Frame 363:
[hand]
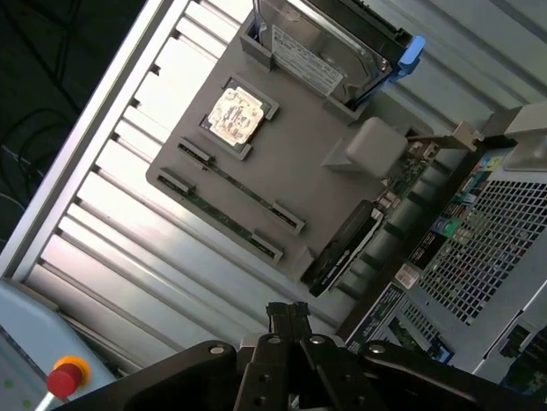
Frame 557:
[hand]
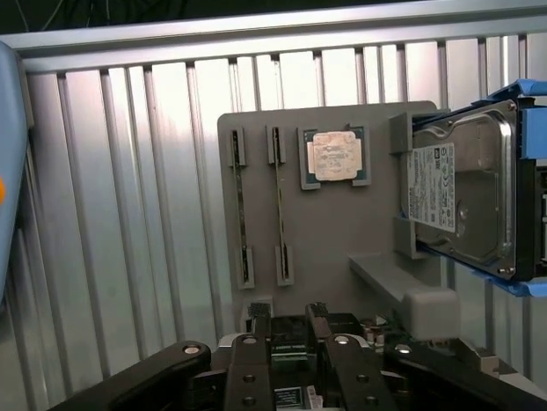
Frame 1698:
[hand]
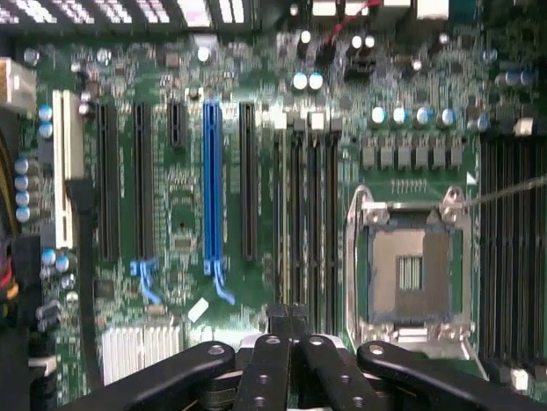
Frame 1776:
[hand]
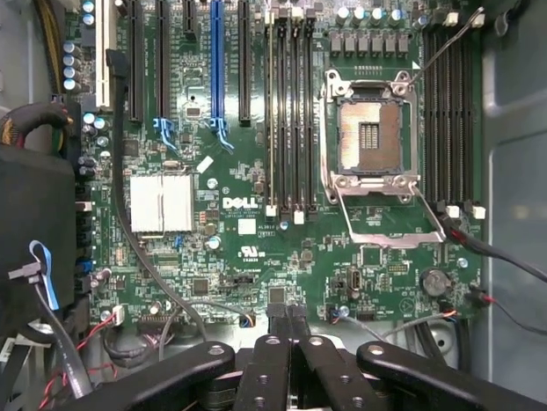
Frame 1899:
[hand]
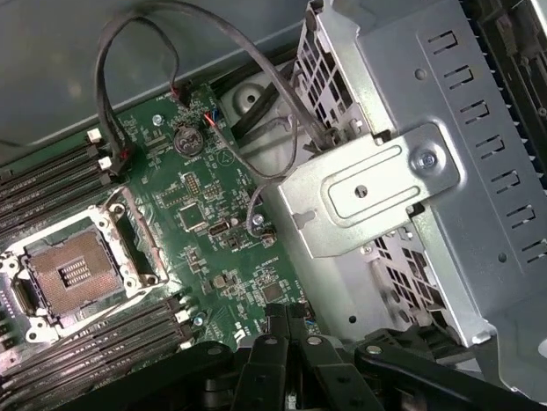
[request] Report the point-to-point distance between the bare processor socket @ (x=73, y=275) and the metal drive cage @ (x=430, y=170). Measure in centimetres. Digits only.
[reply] 24.3
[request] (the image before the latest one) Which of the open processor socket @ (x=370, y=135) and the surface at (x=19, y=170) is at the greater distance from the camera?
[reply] open processor socket @ (x=370, y=135)
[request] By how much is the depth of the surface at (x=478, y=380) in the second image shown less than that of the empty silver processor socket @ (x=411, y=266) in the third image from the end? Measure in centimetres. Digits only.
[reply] 12.3
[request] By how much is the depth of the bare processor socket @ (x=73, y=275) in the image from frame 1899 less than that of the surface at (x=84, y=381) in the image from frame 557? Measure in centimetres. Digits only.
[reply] 9.9
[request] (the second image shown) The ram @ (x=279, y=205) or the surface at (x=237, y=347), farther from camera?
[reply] ram @ (x=279, y=205)
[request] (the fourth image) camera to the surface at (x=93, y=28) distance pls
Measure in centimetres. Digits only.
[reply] 25.5
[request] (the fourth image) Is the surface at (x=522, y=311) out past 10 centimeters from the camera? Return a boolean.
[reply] True
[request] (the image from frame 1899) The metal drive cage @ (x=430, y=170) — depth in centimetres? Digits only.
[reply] 17.4
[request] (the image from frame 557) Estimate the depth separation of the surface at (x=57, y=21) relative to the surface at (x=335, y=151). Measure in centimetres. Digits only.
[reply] 80.6
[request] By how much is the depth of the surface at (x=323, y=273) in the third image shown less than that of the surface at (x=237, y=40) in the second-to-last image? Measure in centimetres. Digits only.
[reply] 6.0
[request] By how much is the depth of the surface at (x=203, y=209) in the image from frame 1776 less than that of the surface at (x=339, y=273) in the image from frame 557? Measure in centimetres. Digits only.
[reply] 7.3
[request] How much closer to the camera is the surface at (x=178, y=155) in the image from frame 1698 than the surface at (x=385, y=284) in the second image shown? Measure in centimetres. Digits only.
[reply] 4.7
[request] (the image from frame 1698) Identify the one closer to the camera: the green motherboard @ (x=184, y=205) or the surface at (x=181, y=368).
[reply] surface at (x=181, y=368)
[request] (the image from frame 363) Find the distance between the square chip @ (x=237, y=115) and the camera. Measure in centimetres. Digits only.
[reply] 33.0
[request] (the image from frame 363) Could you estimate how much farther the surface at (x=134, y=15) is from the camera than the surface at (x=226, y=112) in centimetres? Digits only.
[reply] 73.8
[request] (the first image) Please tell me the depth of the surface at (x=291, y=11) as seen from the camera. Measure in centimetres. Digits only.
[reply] 20.6
